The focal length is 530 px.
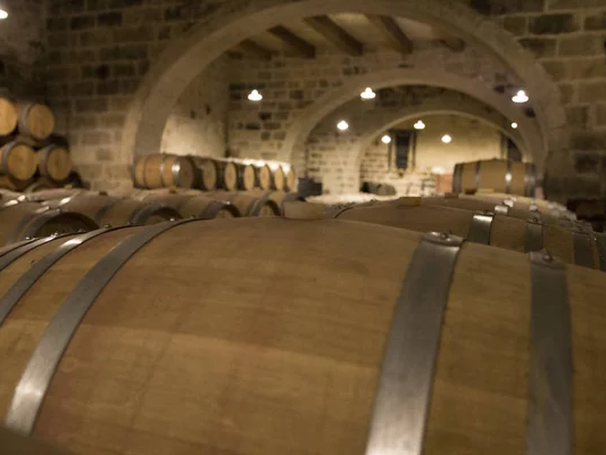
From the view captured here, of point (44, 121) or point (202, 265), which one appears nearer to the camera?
point (202, 265)

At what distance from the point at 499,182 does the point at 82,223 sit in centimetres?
479

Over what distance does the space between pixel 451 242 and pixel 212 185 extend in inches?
300

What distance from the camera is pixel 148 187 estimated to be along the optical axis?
791cm

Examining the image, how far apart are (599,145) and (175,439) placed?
19.8 feet

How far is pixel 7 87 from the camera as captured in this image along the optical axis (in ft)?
27.2

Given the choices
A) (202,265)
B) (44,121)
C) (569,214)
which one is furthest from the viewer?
(44,121)

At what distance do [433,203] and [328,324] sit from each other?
8.69 ft

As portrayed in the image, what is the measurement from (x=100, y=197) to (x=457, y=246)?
161 inches

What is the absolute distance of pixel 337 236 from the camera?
4.44 ft

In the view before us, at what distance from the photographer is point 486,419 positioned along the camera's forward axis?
0.87m

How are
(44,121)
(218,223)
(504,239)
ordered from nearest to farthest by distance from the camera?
1. (218,223)
2. (504,239)
3. (44,121)

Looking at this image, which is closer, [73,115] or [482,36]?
[482,36]

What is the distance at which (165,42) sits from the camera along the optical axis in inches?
302

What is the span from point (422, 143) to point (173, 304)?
21843 mm

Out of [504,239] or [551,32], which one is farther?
[551,32]

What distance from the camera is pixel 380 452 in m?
0.84

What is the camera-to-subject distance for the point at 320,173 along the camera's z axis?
16692mm

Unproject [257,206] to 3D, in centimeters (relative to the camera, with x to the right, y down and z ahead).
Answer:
(-54, -25, 625)

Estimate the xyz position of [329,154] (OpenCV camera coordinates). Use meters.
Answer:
(0.83, -2.32, 16.63)

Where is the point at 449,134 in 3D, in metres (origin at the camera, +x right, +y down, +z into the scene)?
(6.00, -3.79, 21.53)

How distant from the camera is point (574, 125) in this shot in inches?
228

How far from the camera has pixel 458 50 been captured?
35.0ft
